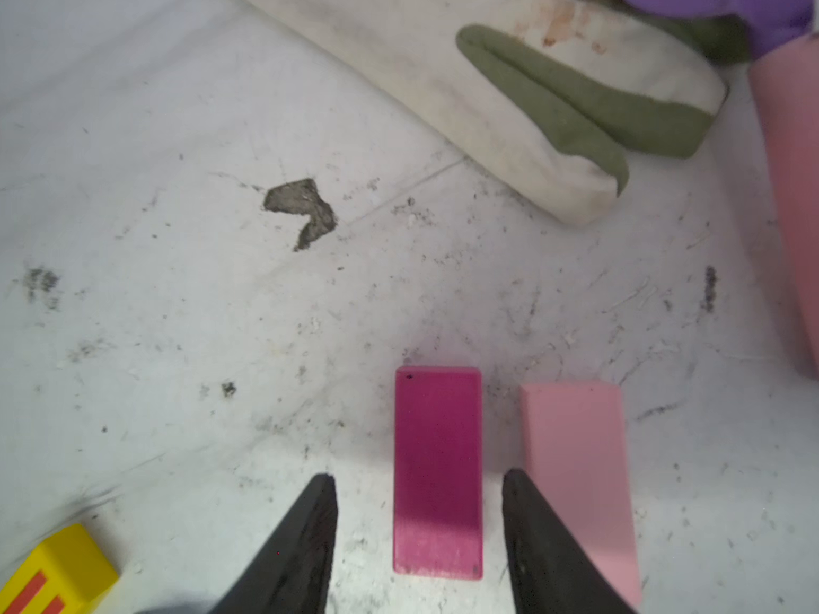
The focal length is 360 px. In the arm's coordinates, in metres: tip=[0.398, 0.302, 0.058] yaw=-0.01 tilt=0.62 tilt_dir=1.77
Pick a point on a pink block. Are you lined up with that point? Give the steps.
Pink block: at (437, 431)
Spot straight below the gripper: (422, 459)
Offset right in the picture ≈ 0.005 m
Offset up in the picture ≈ 0.008 m
Picture right, in the arm's axes = (cos(yaw), sin(yaw)) = (cos(-0.01), sin(-0.01)) = (1.000, -0.010)
Picture up, in the arm's axes = (-sin(yaw), cos(yaw)) = (0.010, 1.000)
Move = offset right × picture right + offset up × picture up = 0.005 × (1.000, -0.010) + 0.008 × (0.010, 1.000) = (0.005, 0.008) m
Target = tip + move = (0.398, 0.302) + (0.005, 0.008) = (0.403, 0.310) m
Length of the move = √(0.005² + 0.008²) = 0.009 m
Lined up (within 0.02 m)? 0.009 < 0.02, so yes
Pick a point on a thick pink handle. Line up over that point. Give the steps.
Thick pink handle: at (794, 80)
Spot straight below the gripper: (422, 459)
Offset right in the picture ≈ 0.110 m
Offset up in the picture ≈ 0.104 m
Picture right, in the arm's axes = (cos(yaw), sin(yaw)) = (cos(-0.01), sin(-0.01)) = (1.000, -0.010)
Picture up, in the arm's axes = (-sin(yaw), cos(yaw)) = (0.010, 1.000)
Move = offset right × picture right + offset up × picture up = 0.110 × (1.000, -0.010) + 0.104 × (0.010, 1.000) = (0.111, 0.103) m
Target = tip + move = (0.398, 0.302) + (0.111, 0.103) = (0.509, 0.405) m
Length of the move = √(0.111² + 0.103²) = 0.151 m
Lined up before the move (within 0.02 m)? 0.151 ≥ 0.02, so no
